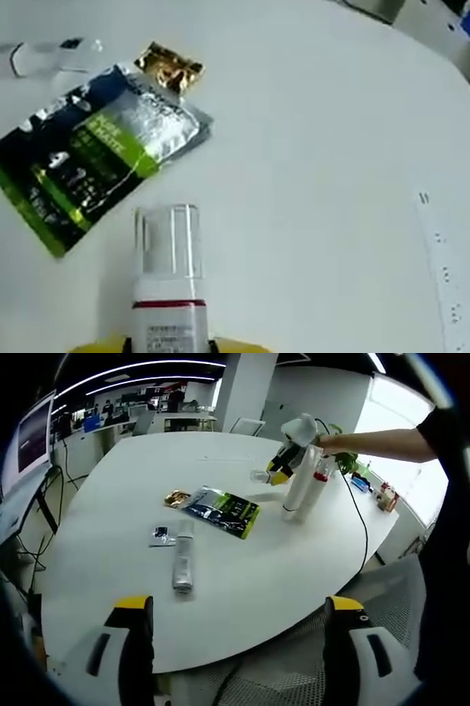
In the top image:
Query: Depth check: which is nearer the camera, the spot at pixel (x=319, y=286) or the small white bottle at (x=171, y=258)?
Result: The small white bottle at (x=171, y=258), I think.
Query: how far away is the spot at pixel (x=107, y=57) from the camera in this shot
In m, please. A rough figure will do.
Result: The spot at pixel (x=107, y=57) sits about 0.27 meters away.
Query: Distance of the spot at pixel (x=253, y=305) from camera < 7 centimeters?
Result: No
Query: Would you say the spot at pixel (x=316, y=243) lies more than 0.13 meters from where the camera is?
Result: Yes
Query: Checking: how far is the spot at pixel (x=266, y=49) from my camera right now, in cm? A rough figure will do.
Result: About 35 centimeters.
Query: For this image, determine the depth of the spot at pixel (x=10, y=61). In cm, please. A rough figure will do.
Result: It's 21 centimeters away.
